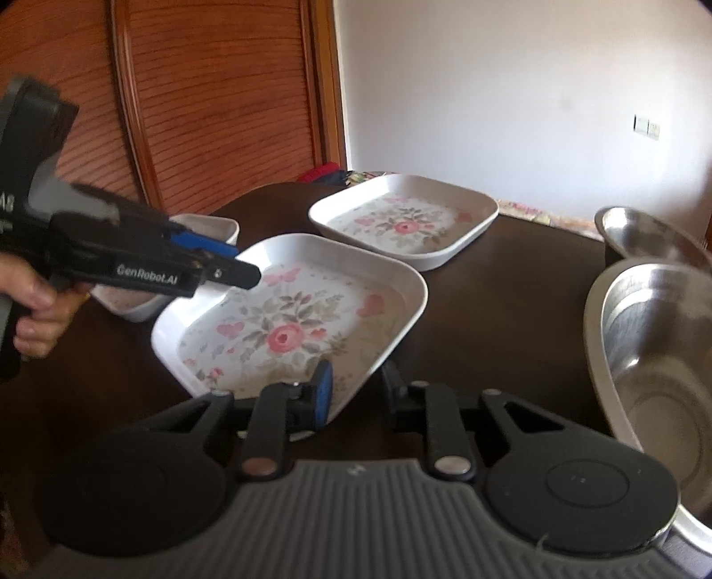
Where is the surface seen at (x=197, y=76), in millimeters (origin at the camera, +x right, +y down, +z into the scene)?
(-444, -576, 664)

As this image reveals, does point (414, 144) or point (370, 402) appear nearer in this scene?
point (370, 402)

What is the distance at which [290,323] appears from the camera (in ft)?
0.65

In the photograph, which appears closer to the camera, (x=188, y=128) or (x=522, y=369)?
(x=522, y=369)

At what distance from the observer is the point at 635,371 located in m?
0.14

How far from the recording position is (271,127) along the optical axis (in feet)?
3.20

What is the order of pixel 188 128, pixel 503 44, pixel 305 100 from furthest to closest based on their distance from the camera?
pixel 503 44 > pixel 305 100 > pixel 188 128

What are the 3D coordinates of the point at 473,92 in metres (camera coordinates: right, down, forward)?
(0.656, -1.160, 1.602)

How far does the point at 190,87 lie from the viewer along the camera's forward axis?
0.66 meters

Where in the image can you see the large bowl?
(654, 365)

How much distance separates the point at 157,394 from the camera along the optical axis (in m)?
0.16

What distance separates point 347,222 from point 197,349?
0.18 metres

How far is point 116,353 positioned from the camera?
0.19m

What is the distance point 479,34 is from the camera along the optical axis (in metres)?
1.36

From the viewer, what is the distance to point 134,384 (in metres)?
0.17

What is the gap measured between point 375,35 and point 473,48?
643mm

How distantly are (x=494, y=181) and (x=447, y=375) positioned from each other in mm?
2008

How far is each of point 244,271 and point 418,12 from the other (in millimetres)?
2109

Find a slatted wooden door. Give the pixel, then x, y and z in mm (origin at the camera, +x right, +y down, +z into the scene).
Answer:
[213, 98], at (-415, -538, 739)
